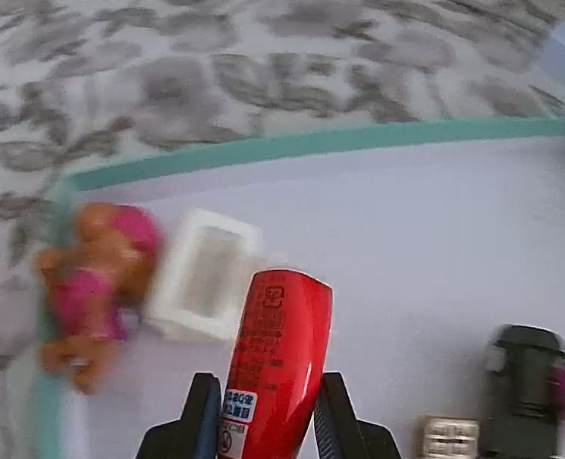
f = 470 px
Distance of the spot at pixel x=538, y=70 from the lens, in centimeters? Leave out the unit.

27.9

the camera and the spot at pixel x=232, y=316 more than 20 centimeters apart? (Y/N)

N

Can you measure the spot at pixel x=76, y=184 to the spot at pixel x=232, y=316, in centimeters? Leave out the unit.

10.3

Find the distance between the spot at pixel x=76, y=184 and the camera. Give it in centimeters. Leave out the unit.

20.8

